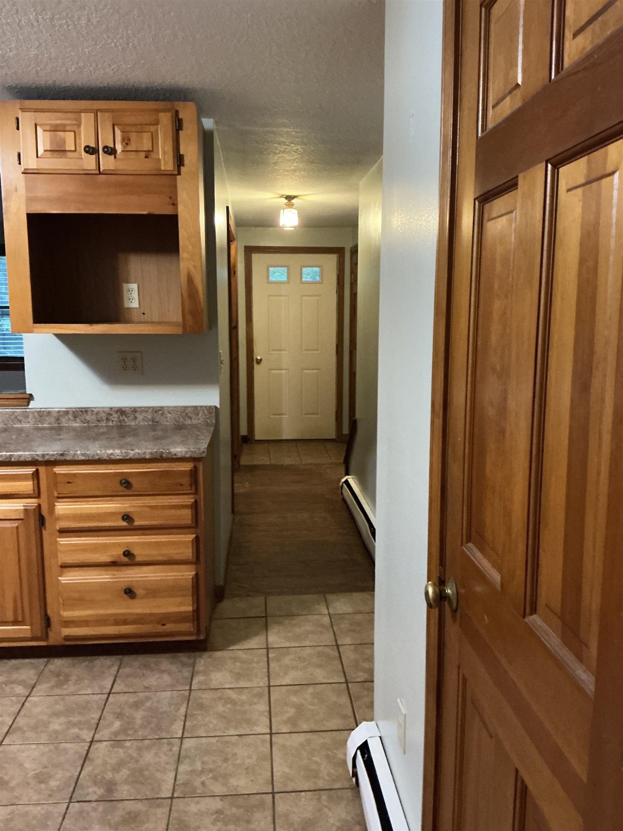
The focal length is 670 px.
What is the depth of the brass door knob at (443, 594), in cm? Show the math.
Endpoints: (451, 577), (451, 610)
Physical size ≈ 6.2 cm
Size in pixels = 610 − 577 = 33 px
Distance from the camera = focal length × physical size / size in pixels = 670 × 6.2 / 33 = 125.9 cm
